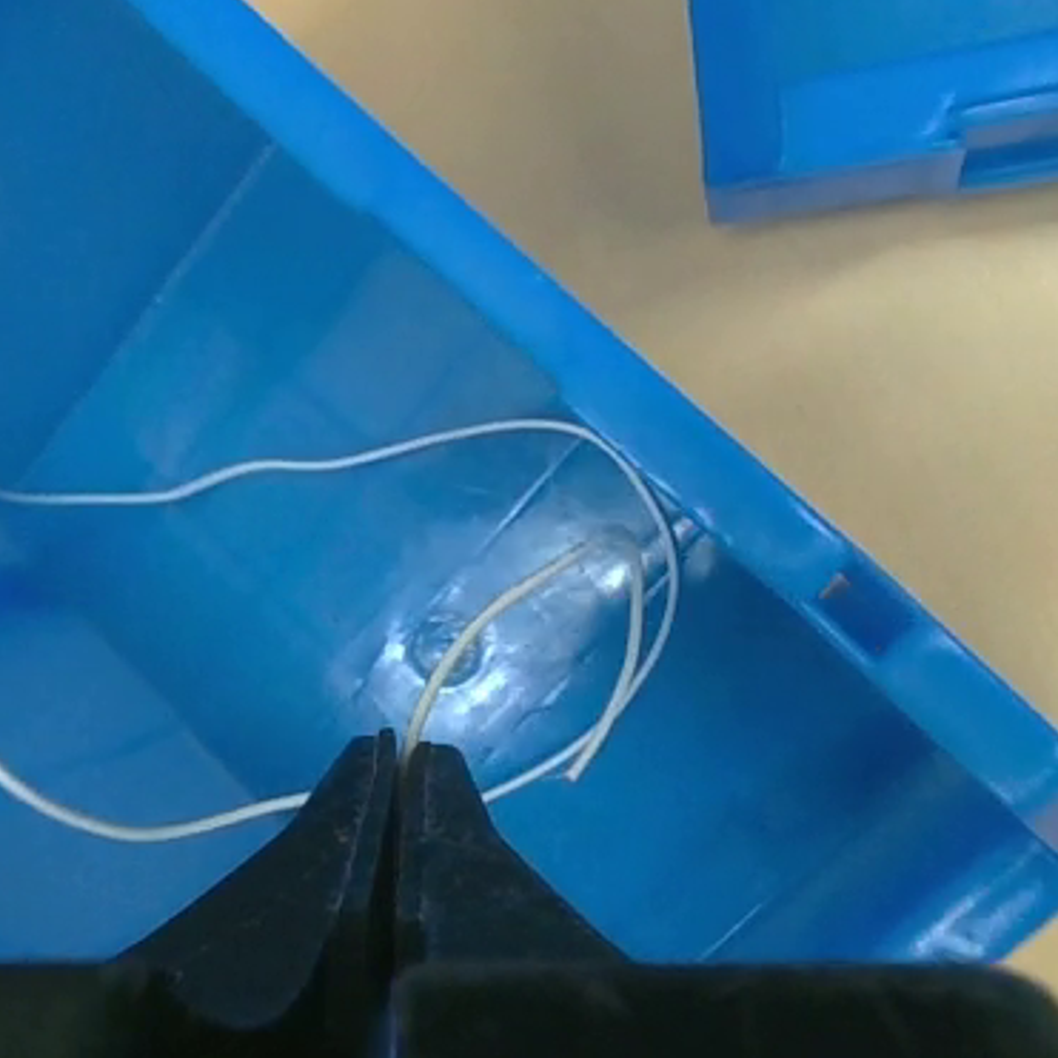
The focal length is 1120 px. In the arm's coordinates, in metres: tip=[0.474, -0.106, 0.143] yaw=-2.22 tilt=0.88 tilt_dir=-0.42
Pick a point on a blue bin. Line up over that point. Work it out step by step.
Blue bin: pixel (1022, 72)
Going straight down, the gripper lands at: (558, 689)
Offset right in the image ≈ 0.085 m
Offset up in the image ≈ 0.102 m
Image right, in the arm's axes = (cos(yaw), sin(yaw)) = (cos(-2.22), sin(-2.22)) = (-0.605, -0.797)
Image up, in the arm's axes = (-sin(yaw), cos(yaw)) = (0.797, -0.605)
Move = offset right × image right + offset up × image up = 0.085 × (-0.605, -0.797) + 0.102 × (0.797, -0.605) = (0.030, -0.129) m
Goal = tip + move = (0.474, -0.106) + (0.030, -0.129) = (0.504, -0.235) m
Length of the move = √(0.030² + (-0.129)²) = 0.132 m
Already lined up (within 0.02 m)? 0.132 ≥ 0.02, so no
